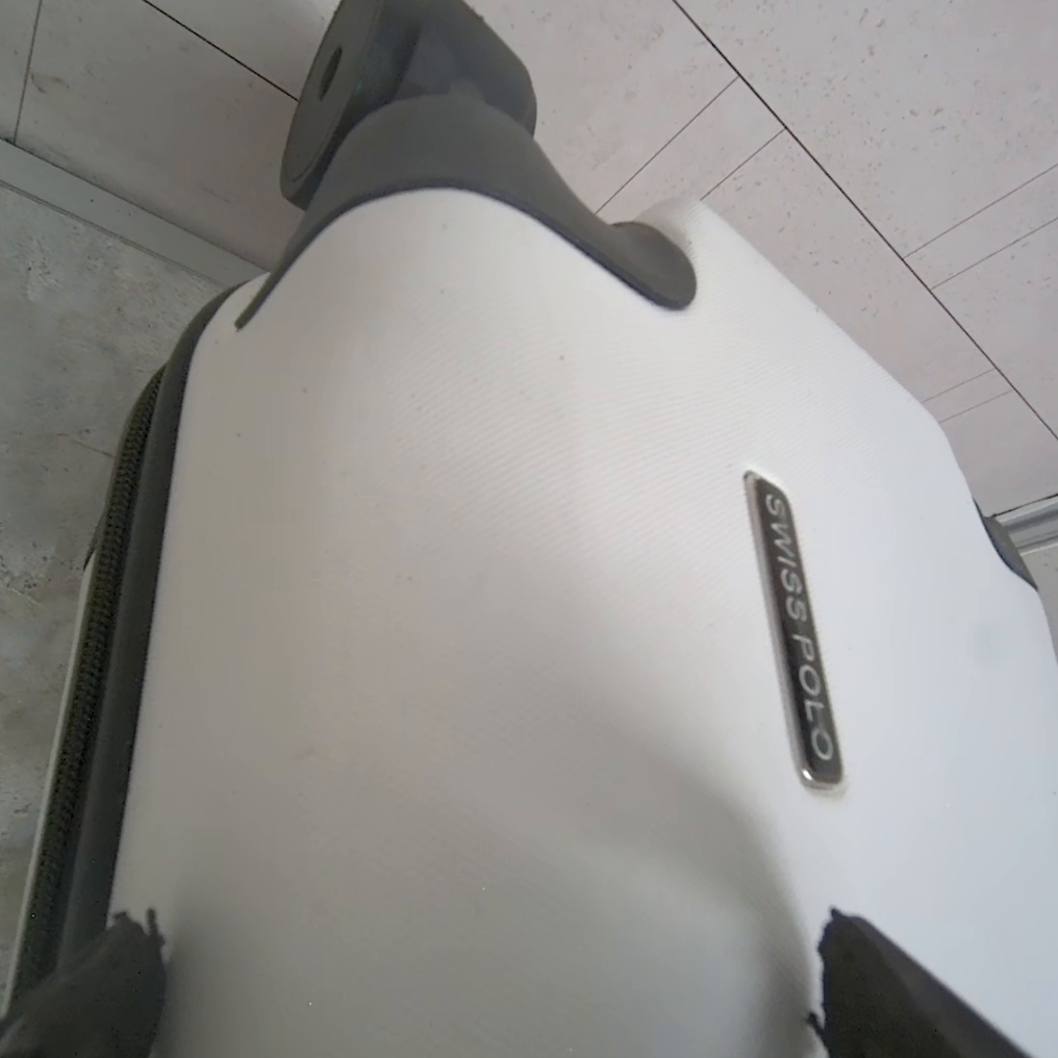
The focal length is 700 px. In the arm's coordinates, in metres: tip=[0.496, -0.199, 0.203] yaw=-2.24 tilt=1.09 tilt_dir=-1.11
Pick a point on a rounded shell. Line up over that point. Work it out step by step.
Rounded shell: at (499, 595)
Spot straight below the gripper: (485, 958)
Error right in the picture ≈ -0.008 m (as if seen from straight overhead; perspective puts the point's pixel right of the landing spot)
Error up in the picture ≈ 0.042 m
Picture right, in the arm's axes = (cos(yaw), sin(yaw)) = (cos(-2.24), sin(-2.24)) = (-0.620, -0.784)
Picture up, in the arm's axes = (-sin(yaw), cos(yaw)) = (0.784, -0.620)
Move = error right * picture right + error up * picture up = -0.008 * (-0.620, -0.784) + 0.042 * (0.784, -0.620) = (0.038, -0.020) m
Target = tip + move = (0.496, -0.199) + (0.038, -0.020) = (0.534, -0.219) m
Distance to move = sqrt(0.038^2 + (-0.020)^2) = 0.043 m
Lined up before moving (within 0.02 m)? 0.043 >= 0.02, so no
